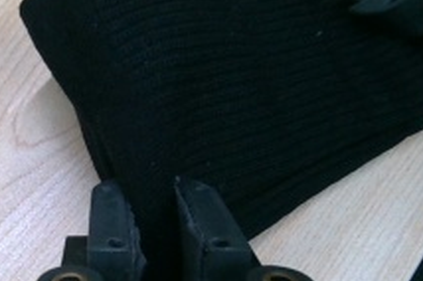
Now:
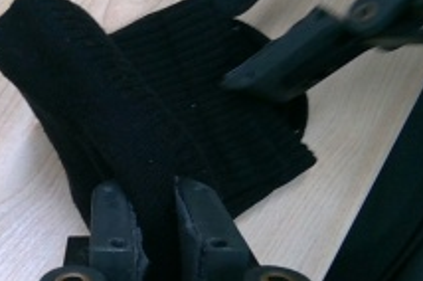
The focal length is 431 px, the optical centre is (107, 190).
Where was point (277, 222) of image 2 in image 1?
[376, 183]
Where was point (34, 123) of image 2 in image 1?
hidden
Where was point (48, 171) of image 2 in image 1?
hidden
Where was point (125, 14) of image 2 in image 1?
out of view
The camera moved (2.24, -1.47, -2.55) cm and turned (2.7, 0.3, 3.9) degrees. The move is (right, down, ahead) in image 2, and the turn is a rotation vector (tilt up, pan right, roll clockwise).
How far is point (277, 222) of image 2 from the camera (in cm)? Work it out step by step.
Match in image 1: (376, 183)
Lens distortion: small
Without the rotation = (376, 183) rotated by (-2.7, -0.3, -3.9) degrees = (372, 185)
Disparity in x = 372 - 277 = 95 px
Pixels from centre = 372 - 107 = 265 px
Depth = (focal length * move right - pixels from centre * move ahead) / disparity = (431 * 2.24 - 265 * (-2.55)) / 95 = (965.44 - (-675.75)) / 95 = 1641.19 / 95 = 17.3 cm
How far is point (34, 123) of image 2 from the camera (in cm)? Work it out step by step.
Match in image 1: hidden, so can't triangulate
Depth: about 17.9 cm
